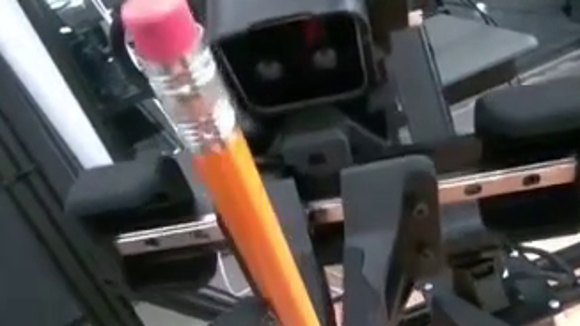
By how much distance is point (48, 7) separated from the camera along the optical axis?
3614 mm

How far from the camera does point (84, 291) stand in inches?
22.11

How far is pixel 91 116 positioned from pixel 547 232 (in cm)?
380.1

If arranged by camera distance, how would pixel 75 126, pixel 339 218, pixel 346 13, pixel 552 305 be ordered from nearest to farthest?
pixel 346 13 < pixel 339 218 < pixel 552 305 < pixel 75 126

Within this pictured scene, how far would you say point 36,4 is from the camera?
3.582 m

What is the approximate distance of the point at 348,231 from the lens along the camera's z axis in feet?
0.555

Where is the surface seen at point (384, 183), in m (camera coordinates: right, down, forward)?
(0.028, 0.006, 0.172)

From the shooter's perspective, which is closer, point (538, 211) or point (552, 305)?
point (538, 211)

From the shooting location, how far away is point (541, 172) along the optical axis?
7.28 inches

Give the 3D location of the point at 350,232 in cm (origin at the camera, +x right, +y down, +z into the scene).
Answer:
(1.8, 2.1, 16.9)

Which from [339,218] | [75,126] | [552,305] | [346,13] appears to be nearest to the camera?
[346,13]

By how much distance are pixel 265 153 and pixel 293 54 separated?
0.036 metres

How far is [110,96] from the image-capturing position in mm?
3770

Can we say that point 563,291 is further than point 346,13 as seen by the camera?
Yes

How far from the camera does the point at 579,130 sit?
0.595 feet

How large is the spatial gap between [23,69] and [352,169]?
3.741m

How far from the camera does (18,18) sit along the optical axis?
3511 mm

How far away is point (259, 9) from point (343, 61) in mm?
30

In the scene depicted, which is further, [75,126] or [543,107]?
[75,126]

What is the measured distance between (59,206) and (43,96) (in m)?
3.300

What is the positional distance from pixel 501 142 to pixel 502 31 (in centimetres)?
100.8

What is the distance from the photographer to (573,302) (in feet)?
1.913

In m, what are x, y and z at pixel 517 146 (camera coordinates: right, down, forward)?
(0.074, -0.005, 0.186)
